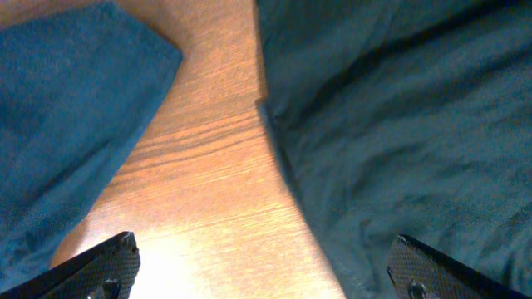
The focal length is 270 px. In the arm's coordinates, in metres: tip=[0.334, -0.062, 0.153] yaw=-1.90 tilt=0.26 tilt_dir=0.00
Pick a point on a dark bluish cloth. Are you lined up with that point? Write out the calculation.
Dark bluish cloth: pixel (89, 66)
Spot straight below the gripper: (278, 158)
Offset right in the image ≈ -0.180 m
Offset up in the image ≈ 0.081 m
Image right, in the arm's axes = (cos(yaw), sin(yaw)) = (cos(-1.90), sin(-1.90)) = (-0.323, -0.946)
Image up, in the arm's axes = (-sin(yaw), cos(yaw)) = (0.946, -0.323)
Move = offset right × image right + offset up × image up = -0.180 × (-0.323, -0.946) + 0.081 × (0.946, -0.323) = (0.135, 0.144) m
Goal = tip + move = (0.334, -0.062) + (0.135, 0.144) = (0.469, 0.082) m
Distance to move = √(0.135² + 0.144²) = 0.197 m
Lined up (within 0.02 m)? 0.197 ≥ 0.02, so no
